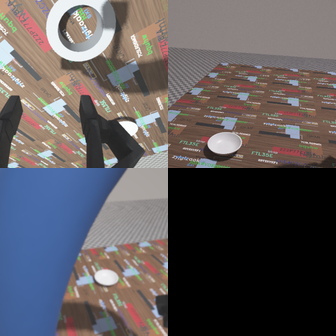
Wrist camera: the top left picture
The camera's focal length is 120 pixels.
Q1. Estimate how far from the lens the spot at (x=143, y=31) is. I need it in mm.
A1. Roughly 270mm.

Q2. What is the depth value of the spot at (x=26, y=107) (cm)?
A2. Roughly 35.8cm.

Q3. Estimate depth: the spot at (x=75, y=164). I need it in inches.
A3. Roughly 24.5in.

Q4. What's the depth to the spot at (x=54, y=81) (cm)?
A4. Roughly 31.4cm.

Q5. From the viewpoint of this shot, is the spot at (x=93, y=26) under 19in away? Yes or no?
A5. Yes.

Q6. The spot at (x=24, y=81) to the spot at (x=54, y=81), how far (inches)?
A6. Roughly 3.1in.

